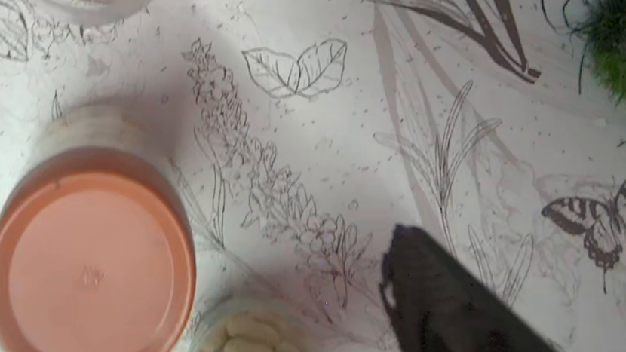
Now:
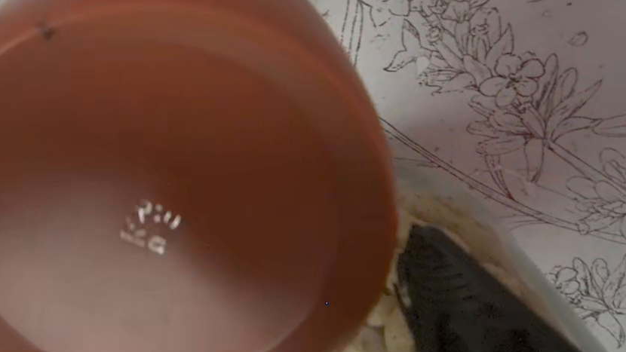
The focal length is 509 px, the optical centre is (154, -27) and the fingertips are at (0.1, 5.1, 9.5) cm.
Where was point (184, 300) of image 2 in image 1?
[105, 321]
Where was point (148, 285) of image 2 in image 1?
[90, 313]
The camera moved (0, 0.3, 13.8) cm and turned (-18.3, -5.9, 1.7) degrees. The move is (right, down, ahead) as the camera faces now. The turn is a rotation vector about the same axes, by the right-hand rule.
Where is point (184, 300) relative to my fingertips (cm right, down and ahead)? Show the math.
Same point in image 1: (105, 321)
Lens distortion: small, but non-square pixels can throw off triangulation
Estimated depth ≈ 8.8 cm
Right of the camera ≈ 0.5 cm
Down from the camera ≈ 5.3 cm
Offset = (right, down, depth) − fingertips = (0.5, 5.3, 8.8) − (0.1, 5.1, 9.5) = (0.4, 0.2, -0.7) cm
Between the fingers? yes
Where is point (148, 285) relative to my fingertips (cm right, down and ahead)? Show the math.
Same point in image 1: (90, 313)
Lens distortion: small, but non-square pixels can throw off triangulation
Estimated depth ≈ 8.7 cm
Right of the camera ≈ -0.1 cm
Down from the camera ≈ 5.0 cm
Offset = (right, down, depth) − fingertips = (-0.1, 5.0, 8.7) − (0.1, 5.1, 9.5) = (-0.2, -0.1, -0.8) cm
Between the fingers? yes
